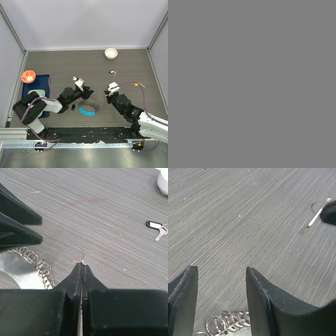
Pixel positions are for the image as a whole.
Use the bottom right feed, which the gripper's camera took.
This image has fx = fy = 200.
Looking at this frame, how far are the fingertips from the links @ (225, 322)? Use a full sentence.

Measured from the fingertips, the links @ (225, 322) is 106 mm away.

